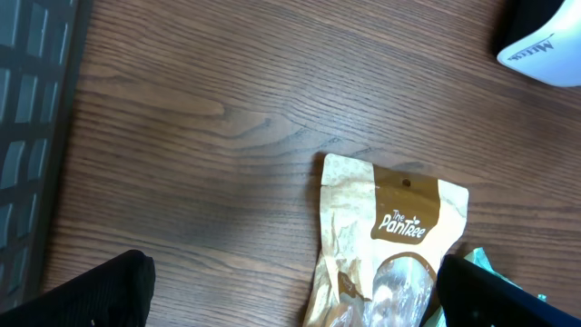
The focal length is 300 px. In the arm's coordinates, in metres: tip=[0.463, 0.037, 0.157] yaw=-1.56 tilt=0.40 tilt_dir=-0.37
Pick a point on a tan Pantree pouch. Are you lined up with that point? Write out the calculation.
Tan Pantree pouch: pixel (394, 212)
Going straight down, the gripper lands at: (261, 186)
Gap right in the picture ≈ 0.103 m
Gap up in the picture ≈ -0.016 m
Picture right, in the arm's axes = (cos(yaw), sin(yaw)) = (cos(-1.56), sin(-1.56)) = (0.011, -1.000)
Picture up, in the arm's axes = (-sin(yaw), cos(yaw)) = (1.000, 0.011)
Move = gap right * picture right + gap up * picture up = 0.103 * (0.011, -1.000) + (-0.016) * (1.000, 0.011) = (-0.015, -0.103) m
New position = tip + move = (0.463, 0.037) + (-0.015, -0.103) = (0.448, -0.066) m
Length of the move = sqrt((-0.015)^2 + (-0.103)^2) = 0.104 m
Lined up (within 0.02 m)? 0.104 >= 0.02, so no
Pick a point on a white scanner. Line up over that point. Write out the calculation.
White scanner: pixel (539, 53)
Going straight down, the gripper lands at: (261, 186)
Gap right in the picture ≈ 0.224 m
Gap up in the picture ≈ 0.114 m
Picture right, in the arm's axes = (cos(yaw), sin(yaw)) = (cos(-1.56), sin(-1.56)) = (0.011, -1.000)
Picture up, in the arm's axes = (-sin(yaw), cos(yaw)) = (1.000, 0.011)
Move = gap right * picture right + gap up * picture up = 0.224 * (0.011, -1.000) + 0.114 * (1.000, 0.011) = (0.116, -0.223) m
New position = tip + move = (0.463, 0.037) + (0.116, -0.223) = (0.579, -0.186) m
Length of the move = sqrt(0.116^2 + (-0.223)^2) = 0.251 m
Lined up already (within 0.02 m)? 0.251 >= 0.02, so no
